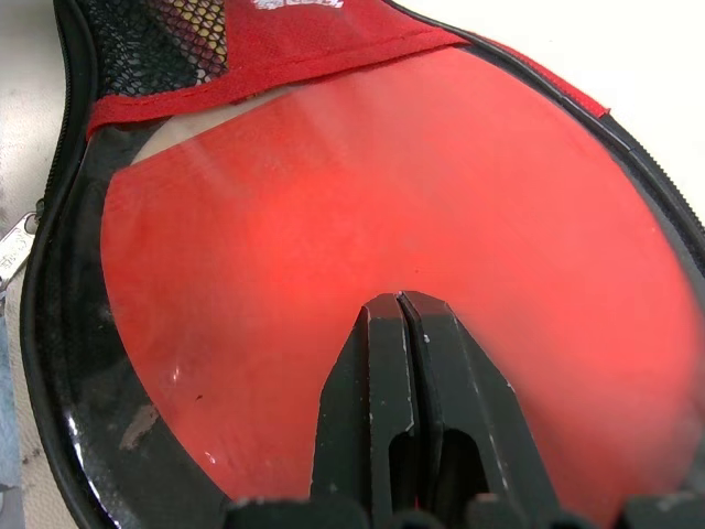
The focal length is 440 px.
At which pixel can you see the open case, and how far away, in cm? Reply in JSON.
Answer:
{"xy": [66, 365], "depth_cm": 9.5}

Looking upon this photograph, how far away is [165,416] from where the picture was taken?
0.092m

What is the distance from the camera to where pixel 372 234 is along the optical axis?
11.2 centimetres

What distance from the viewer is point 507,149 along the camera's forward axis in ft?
0.404

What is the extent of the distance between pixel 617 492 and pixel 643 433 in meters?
0.014

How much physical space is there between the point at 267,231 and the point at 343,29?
7.1cm

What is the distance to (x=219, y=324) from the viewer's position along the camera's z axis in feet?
0.332

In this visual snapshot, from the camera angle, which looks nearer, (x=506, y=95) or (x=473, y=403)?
(x=473, y=403)

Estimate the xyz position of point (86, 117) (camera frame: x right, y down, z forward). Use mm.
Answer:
(-75, -42, 124)

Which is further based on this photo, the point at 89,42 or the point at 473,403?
the point at 89,42

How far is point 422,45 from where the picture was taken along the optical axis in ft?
0.452

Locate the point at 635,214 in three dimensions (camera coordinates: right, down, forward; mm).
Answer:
(75, -13, 115)

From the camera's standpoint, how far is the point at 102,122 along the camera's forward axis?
12.3cm

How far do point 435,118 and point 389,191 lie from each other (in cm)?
2.9

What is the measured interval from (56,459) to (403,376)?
0.071 metres

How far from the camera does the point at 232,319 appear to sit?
10.2 cm

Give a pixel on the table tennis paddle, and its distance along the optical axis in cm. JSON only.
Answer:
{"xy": [332, 220], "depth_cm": 11.3}

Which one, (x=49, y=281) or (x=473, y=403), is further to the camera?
(x=49, y=281)

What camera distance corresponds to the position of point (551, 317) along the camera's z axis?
101mm
